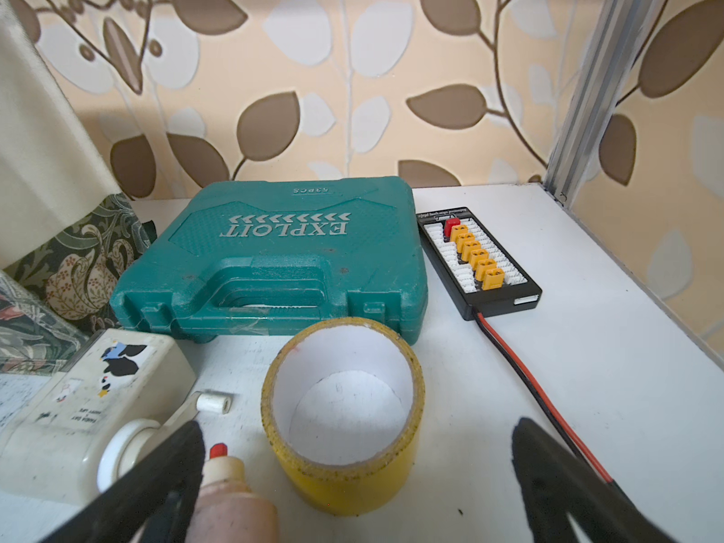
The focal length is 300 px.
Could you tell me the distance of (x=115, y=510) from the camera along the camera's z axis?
62 millimetres

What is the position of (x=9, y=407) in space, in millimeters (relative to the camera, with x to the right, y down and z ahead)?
(-258, 92, 208)

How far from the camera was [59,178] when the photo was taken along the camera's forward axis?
0.697 ft

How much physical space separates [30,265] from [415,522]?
287 millimetres

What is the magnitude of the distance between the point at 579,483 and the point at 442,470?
12.7 centimetres

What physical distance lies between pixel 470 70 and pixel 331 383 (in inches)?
16.02

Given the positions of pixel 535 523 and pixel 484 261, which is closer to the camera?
pixel 535 523

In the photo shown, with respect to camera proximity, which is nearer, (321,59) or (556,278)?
(556,278)

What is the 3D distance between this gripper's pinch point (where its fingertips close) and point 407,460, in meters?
0.08

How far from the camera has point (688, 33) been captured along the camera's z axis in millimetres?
307

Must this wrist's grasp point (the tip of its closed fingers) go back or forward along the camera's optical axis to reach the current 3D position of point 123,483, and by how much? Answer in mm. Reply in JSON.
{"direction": "back", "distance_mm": 27}

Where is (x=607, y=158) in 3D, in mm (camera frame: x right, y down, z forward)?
(304, -132, 394)

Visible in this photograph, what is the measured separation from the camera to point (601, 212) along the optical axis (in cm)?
40.3

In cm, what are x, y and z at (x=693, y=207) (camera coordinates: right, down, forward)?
(30.6, -5.5, 29.9)

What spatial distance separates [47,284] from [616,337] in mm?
435

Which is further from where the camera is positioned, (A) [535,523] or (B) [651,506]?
(B) [651,506]

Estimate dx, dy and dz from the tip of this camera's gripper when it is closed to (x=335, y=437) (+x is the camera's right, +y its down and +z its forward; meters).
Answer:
(-0.013, 0.049, 0.099)

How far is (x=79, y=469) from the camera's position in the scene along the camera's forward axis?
141 mm

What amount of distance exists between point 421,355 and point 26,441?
0.785 feet

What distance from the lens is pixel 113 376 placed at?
0.17 metres

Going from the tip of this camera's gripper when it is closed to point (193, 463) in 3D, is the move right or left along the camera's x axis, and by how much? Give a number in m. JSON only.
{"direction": "left", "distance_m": 0.046}

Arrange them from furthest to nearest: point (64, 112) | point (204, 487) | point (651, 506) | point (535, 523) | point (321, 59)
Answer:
1. point (321, 59)
2. point (64, 112)
3. point (651, 506)
4. point (204, 487)
5. point (535, 523)

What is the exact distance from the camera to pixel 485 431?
7.87 inches

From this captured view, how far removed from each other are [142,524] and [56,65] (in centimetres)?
52.9

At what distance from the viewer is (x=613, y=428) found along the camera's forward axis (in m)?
0.20

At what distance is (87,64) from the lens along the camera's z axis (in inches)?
14.21

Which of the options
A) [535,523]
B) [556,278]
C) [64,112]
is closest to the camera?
[535,523]
